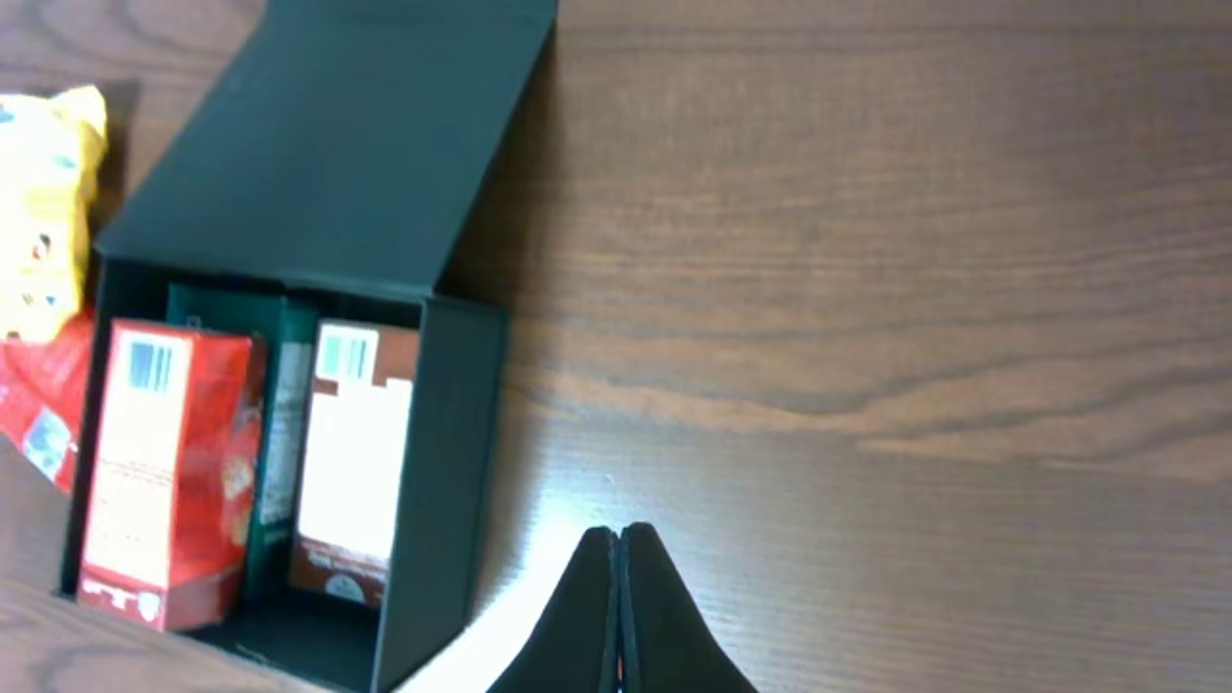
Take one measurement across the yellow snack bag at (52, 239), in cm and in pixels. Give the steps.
True size ≈ 16.4 cm
Endpoints: (52, 97), (52, 337)
Apparent size = 337 - 97 = 240 px
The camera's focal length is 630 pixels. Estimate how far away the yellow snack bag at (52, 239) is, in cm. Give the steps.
Distance = focal length × true size / apparent size = 630 × 16.4 / 240 = 43.0 cm
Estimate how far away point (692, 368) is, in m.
0.315
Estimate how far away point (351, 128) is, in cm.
32.9
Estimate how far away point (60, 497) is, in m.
0.430
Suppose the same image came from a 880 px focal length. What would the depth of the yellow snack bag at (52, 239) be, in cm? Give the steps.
Distance = focal length × true size / apparent size = 880 × 16.4 / 240 = 60.1 cm
